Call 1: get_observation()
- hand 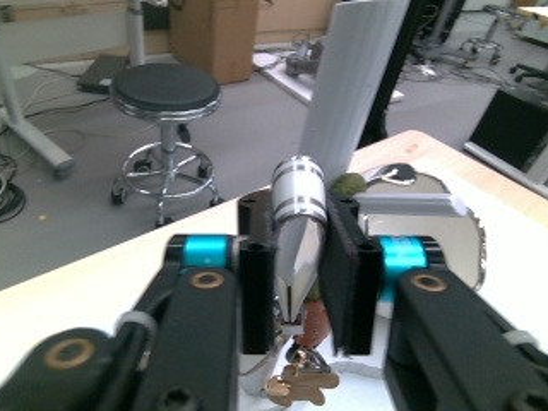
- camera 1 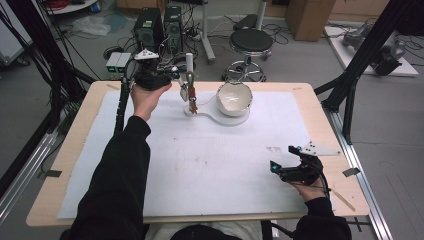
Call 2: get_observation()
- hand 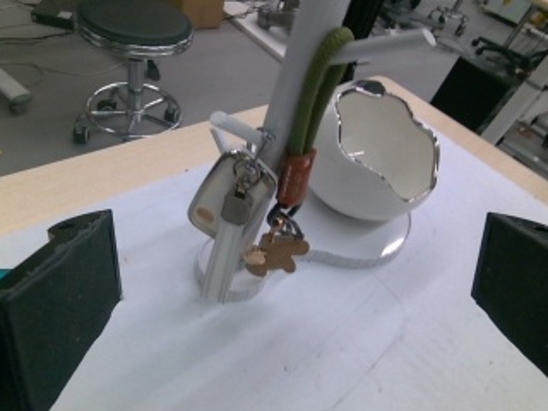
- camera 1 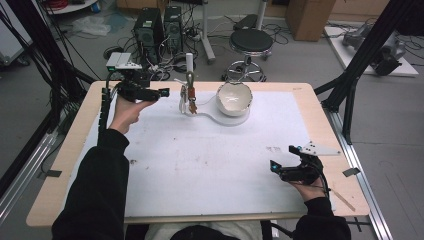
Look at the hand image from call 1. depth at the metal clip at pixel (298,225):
0.09 m.
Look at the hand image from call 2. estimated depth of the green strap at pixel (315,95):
0.18 m.
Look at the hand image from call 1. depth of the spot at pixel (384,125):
1.47 m.
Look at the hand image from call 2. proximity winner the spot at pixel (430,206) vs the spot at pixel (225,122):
The spot at pixel (225,122).
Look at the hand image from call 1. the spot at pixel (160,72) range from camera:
1.14 m.
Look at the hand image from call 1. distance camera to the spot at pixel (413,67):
2.98 m.
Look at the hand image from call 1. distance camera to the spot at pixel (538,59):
3.50 m.
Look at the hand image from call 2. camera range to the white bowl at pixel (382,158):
0.39 m.
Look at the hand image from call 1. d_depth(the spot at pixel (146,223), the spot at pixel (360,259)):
1.13 m.
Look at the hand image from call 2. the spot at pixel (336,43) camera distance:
0.16 m.
